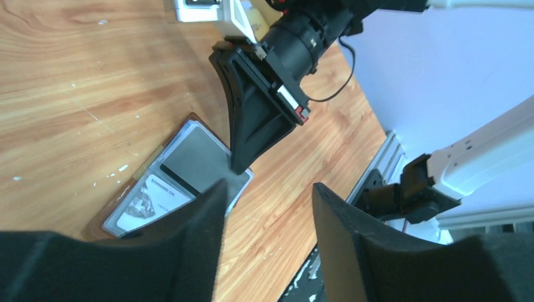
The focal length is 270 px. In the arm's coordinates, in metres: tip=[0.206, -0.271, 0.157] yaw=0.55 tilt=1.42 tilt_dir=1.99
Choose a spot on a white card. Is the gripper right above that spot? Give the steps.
White card: at (158, 198)
Where the gripper would land: (164, 230)
Gap right in the picture ~ -0.017 m
Gap up in the picture ~ 0.023 m
Picture right, in the arm's axes = (cos(yaw), sin(yaw)) = (cos(0.55), sin(0.55)) = (0.853, 0.523)
Picture up, in the arm's axes = (-sin(yaw), cos(yaw)) = (-0.523, 0.853)
Move = gap right * picture right + gap up * picture up = -0.017 * (0.853, 0.523) + 0.023 * (-0.523, 0.853) = (-0.027, 0.011) m
Goal = tip + move = (0.206, -0.271) + (-0.027, 0.011) = (0.179, -0.260) m
Distance to move = sqrt((-0.027)**2 + 0.011**2) = 0.029 m
Lined up (within 0.02 m)? 0.029 >= 0.02, so no
